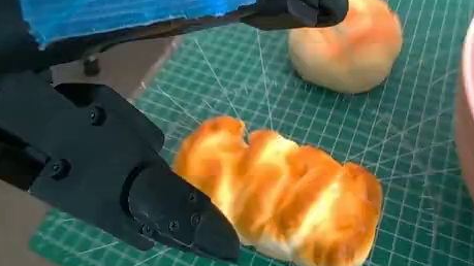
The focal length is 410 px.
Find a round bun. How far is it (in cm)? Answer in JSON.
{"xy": [348, 40], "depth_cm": 26.4}
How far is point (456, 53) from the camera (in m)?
0.31
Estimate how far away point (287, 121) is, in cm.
27.6
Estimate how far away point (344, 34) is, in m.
0.27
